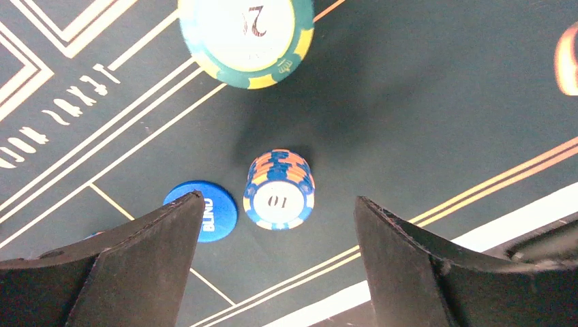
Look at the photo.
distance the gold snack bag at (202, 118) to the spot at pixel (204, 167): not in frame
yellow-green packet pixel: yellow-green packet not found
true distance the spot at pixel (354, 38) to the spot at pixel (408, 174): 9.4 cm
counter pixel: (422, 101)
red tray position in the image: not visible
